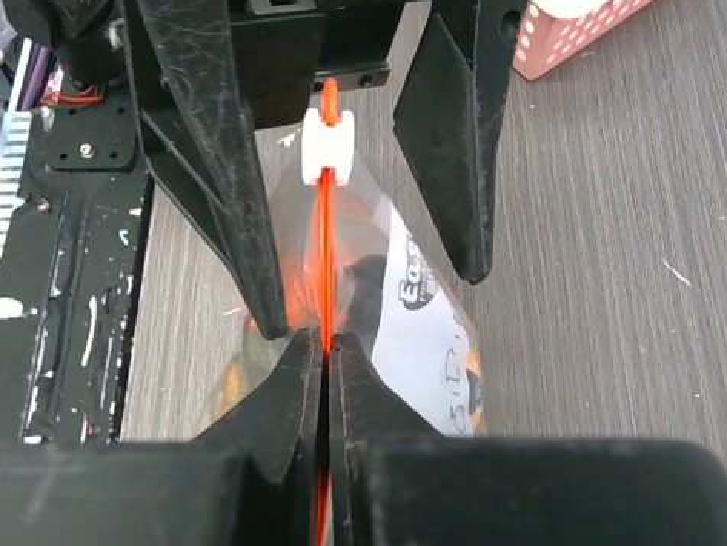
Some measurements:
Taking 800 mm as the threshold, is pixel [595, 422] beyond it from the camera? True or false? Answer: False
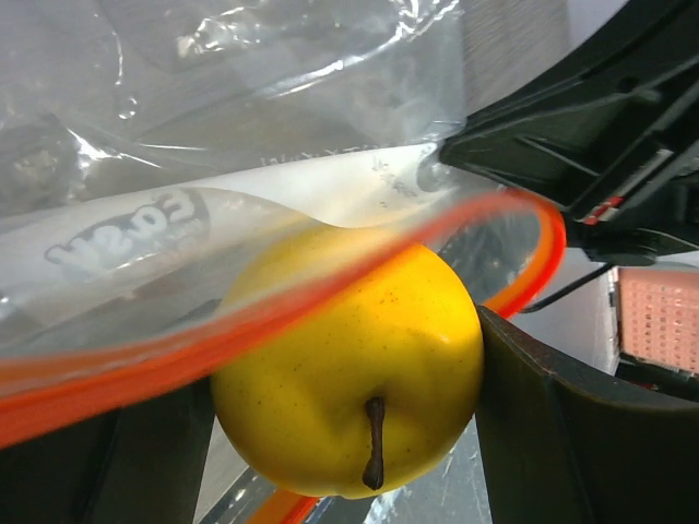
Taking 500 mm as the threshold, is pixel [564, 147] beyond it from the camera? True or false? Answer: False
